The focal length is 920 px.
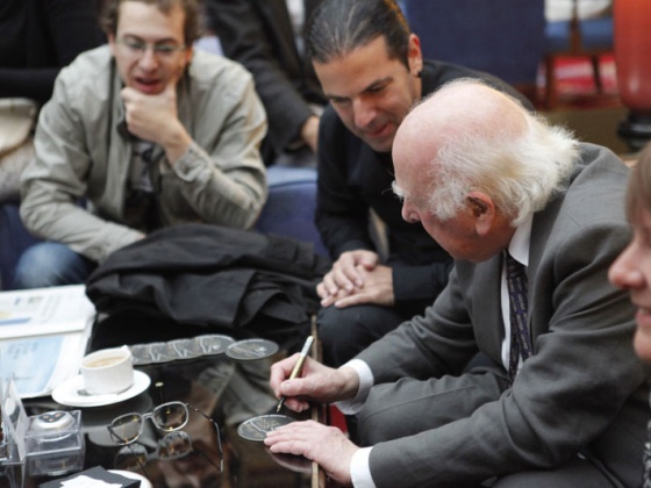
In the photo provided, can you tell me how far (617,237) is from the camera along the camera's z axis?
130 centimetres

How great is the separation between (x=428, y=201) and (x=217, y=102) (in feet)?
4.39

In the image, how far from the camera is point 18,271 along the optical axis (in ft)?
8.45

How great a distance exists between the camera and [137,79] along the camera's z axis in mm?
2514

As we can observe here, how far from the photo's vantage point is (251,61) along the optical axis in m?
3.15

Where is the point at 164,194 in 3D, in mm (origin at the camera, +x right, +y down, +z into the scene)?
(-462, -142, 2638)

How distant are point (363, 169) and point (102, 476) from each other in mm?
1142

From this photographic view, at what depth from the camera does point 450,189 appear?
4.58 ft

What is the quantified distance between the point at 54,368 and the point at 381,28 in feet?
3.26

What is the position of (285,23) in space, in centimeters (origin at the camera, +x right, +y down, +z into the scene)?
(-14, -78, 325)

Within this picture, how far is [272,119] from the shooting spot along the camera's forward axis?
9.99 feet

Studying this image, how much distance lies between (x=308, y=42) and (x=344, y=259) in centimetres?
52

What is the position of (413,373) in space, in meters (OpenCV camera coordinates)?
(0.17, 0.25, 1.77)

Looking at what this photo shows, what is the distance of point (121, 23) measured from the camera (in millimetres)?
2458

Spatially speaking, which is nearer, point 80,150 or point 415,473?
point 415,473

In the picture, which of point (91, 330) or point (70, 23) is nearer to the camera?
point (91, 330)

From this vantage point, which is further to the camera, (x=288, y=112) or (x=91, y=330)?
(x=288, y=112)

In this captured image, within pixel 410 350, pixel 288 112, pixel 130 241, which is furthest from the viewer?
pixel 288 112

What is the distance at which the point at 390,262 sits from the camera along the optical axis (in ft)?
7.92

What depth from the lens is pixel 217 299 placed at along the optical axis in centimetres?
201

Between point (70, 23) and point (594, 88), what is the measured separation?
12.8 ft

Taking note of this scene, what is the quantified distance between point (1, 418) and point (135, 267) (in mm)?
661

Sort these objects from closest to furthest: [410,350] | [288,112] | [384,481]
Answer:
1. [384,481]
2. [410,350]
3. [288,112]
